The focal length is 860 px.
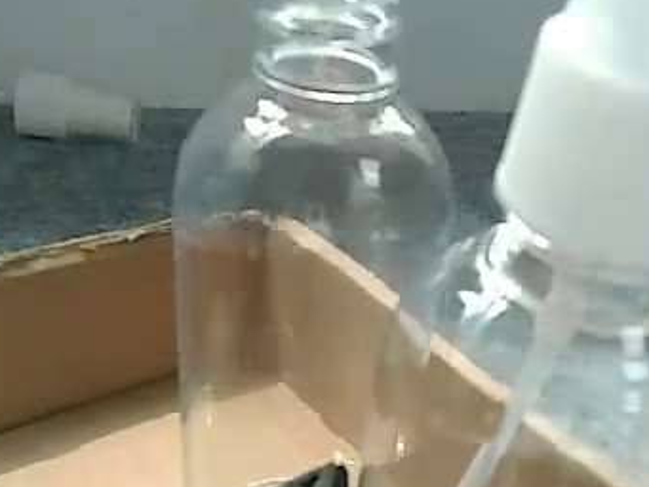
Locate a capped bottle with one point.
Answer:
(552,438)

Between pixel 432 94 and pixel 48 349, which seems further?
pixel 432 94

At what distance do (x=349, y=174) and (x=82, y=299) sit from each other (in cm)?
9.0

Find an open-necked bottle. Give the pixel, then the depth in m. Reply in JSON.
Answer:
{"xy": [314, 246], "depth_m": 0.128}

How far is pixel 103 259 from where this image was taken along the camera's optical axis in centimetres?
19.3

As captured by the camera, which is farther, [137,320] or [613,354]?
[137,320]

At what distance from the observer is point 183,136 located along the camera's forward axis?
13.90 inches

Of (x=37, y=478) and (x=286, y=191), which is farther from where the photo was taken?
(x=37, y=478)

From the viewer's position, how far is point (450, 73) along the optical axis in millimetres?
417

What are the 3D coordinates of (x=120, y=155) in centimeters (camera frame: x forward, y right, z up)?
(32.8, -7.3, 3.2)

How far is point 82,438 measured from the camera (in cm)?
19.4

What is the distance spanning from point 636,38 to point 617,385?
0.03 m

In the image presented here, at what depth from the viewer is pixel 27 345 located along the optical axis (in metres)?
0.19

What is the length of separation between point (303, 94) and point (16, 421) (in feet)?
0.37

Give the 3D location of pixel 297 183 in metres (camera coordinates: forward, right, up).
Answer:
(0.125, -0.004, 0.009)

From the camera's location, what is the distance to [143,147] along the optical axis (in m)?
0.34

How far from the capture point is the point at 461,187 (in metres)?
0.34

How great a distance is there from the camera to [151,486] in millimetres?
184

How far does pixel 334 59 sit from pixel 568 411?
0.06 meters
